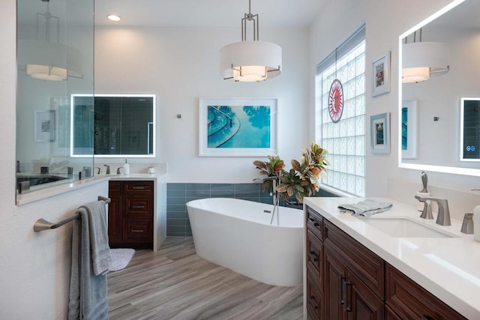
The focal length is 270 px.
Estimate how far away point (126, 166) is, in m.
3.848
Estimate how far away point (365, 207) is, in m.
1.551
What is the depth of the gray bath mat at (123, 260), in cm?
321.7
